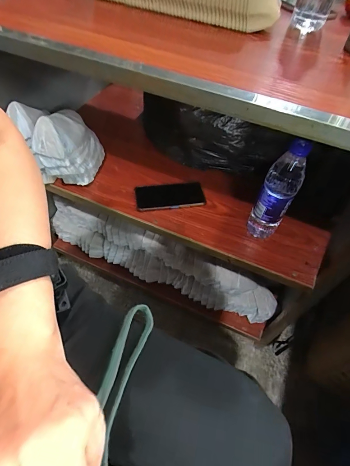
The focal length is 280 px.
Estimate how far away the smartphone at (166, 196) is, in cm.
67.1
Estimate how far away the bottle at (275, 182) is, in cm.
54.1
